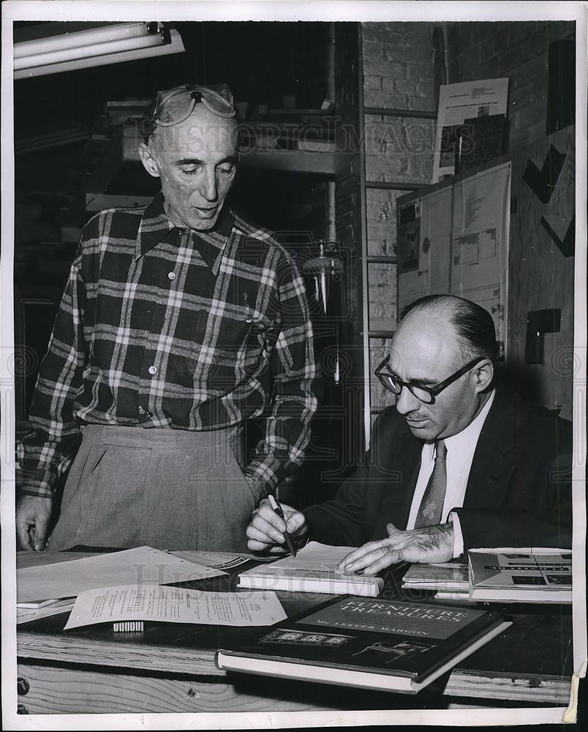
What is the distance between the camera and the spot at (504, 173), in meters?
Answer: roughly 2.156 m
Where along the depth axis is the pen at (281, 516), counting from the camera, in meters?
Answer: roughly 1.732 m
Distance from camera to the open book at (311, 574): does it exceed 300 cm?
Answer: no
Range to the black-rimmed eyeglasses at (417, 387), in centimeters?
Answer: roughly 190.6 cm
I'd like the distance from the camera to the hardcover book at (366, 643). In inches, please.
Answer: roughly 51.8 in
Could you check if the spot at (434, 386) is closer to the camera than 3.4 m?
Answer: yes
